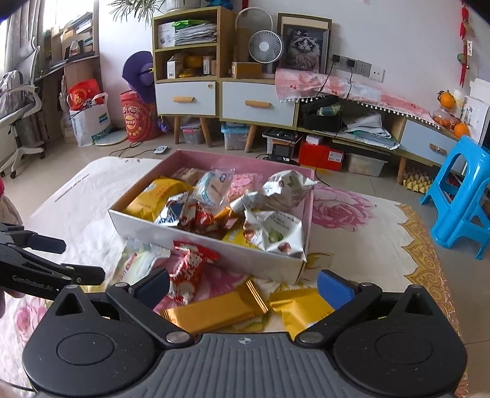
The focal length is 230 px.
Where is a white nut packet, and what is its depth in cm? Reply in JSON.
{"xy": [273, 231], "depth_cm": 22.2}
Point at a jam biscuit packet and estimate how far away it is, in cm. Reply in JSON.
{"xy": [186, 278], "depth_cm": 21.9}
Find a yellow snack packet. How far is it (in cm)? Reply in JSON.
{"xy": [302, 307], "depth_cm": 18.5}
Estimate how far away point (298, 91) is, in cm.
90.1
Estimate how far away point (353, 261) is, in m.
0.271
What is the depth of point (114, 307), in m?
0.073
